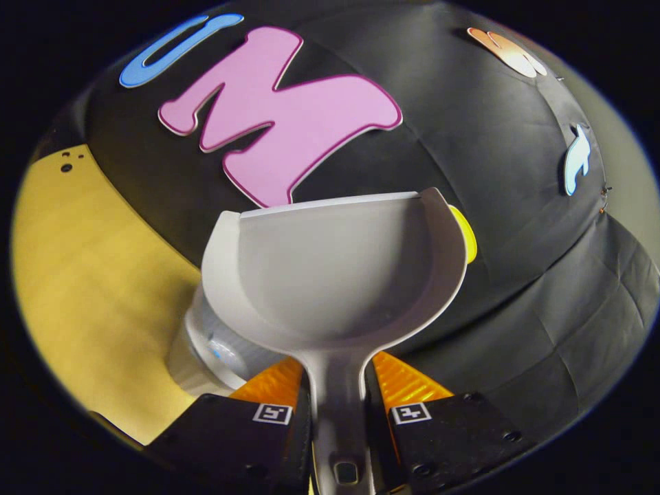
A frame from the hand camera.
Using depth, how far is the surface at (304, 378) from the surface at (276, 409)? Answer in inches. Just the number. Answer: 1.4
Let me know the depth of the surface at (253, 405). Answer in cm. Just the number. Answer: 6.0
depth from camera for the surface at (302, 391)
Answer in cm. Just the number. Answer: 8.1
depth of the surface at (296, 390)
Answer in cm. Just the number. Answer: 8.1
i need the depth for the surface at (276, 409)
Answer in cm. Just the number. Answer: 5.9
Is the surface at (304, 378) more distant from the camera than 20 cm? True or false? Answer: false
